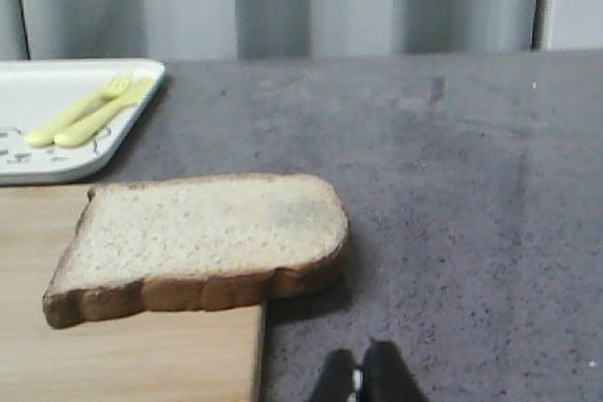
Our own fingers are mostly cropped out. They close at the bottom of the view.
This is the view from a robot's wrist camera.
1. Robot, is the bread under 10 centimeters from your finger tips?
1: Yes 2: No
2: No
